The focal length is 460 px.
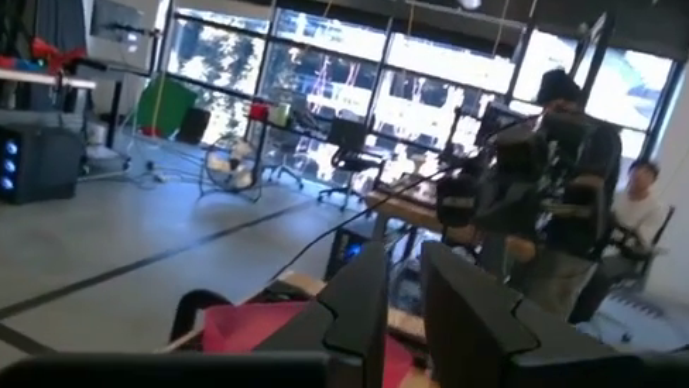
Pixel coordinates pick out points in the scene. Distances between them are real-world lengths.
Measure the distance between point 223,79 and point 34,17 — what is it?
2.051 m

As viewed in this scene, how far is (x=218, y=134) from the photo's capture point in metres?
5.258

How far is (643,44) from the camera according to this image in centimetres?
415.2

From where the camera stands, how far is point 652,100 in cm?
419.5

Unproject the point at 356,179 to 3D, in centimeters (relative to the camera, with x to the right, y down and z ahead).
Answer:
(13.4, -15.3, 494.2)

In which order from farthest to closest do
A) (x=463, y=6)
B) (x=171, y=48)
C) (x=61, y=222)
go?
1. (x=171, y=48)
2. (x=463, y=6)
3. (x=61, y=222)

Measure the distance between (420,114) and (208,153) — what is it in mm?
2275

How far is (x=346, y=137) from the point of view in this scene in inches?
182.02

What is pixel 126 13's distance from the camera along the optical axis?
4.119 metres

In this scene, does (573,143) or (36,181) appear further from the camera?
(36,181)

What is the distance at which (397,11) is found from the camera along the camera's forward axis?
482.3 centimetres

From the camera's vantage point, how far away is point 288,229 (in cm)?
415.8

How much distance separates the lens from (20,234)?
9.195 feet

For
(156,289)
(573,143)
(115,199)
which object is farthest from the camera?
(115,199)

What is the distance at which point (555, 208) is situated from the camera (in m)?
0.474

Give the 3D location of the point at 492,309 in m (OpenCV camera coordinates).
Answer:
(0.023, 0.018, 0.070)

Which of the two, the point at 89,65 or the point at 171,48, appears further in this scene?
the point at 171,48

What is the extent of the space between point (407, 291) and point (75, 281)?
1854 mm

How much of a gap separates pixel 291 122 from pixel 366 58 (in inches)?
41.67

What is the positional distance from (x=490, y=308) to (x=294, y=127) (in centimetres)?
487.9

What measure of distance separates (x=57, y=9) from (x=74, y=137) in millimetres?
1065

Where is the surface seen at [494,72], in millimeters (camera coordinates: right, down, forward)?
(1531, -1235, 4559)
